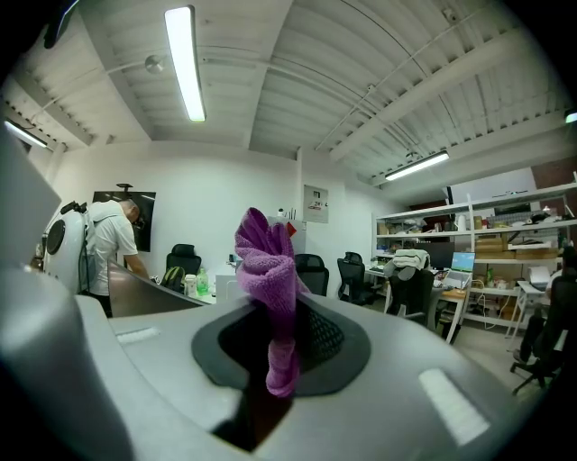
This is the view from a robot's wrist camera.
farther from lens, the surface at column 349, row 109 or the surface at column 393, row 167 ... the surface at column 393, row 167
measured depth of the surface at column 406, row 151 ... 174 centimetres
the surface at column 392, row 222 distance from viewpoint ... 273 centimetres
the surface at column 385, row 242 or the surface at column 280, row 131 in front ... the surface at column 280, row 131
